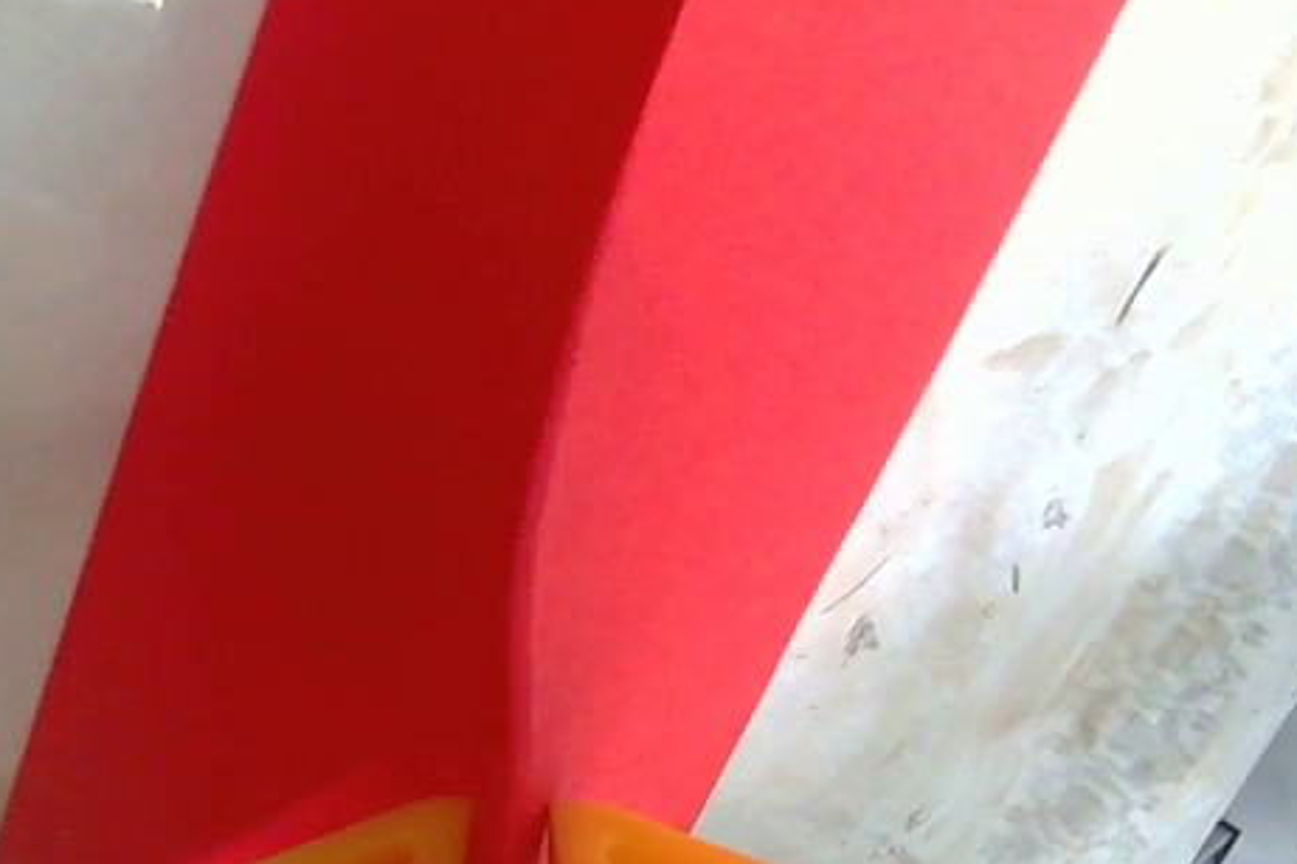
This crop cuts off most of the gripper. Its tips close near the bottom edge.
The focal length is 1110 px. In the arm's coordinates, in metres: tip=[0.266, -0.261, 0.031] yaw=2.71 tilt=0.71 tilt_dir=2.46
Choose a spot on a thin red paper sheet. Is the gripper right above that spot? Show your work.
Thin red paper sheet: at (516, 426)
Where the gripper would land: (423, 753)
Error right in the image ≈ 0.013 m
Error up in the image ≈ 0.029 m
Image right, in the arm's axes = (cos(yaw), sin(yaw)) = (cos(2.71), sin(2.71)) = (-0.908, 0.418)
Image up, in the arm's axes = (-sin(yaw), cos(yaw)) = (-0.418, -0.908)
Move = error right · image right + error up · image up = 0.013 · (-0.908, 0.418) + 0.029 · (-0.418, -0.908) = (-0.024, -0.021) m
New position = tip + move = (0.266, -0.261) + (-0.024, -0.021) = (0.242, -0.282) m
Length of the move = √((-0.024)² + (-0.021)²) = 0.032 m
Lined up (within 0.02 m)? 0.032 ≥ 0.02, so no
